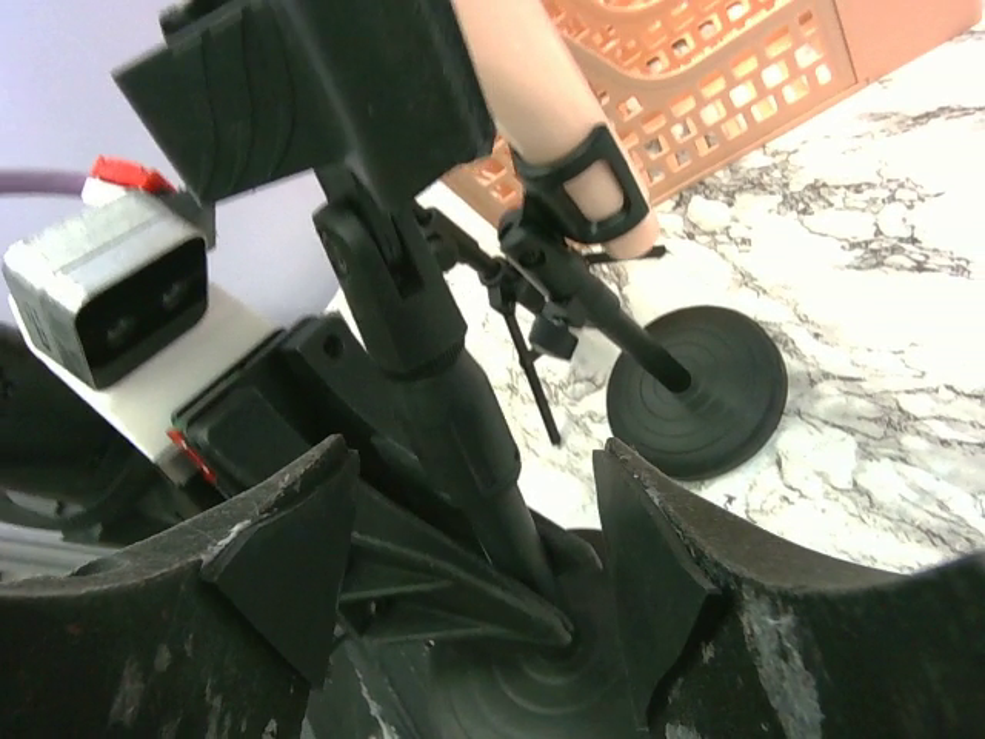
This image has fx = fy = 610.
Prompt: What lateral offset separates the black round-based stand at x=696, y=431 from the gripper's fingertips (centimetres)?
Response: 12.3 cm to the right

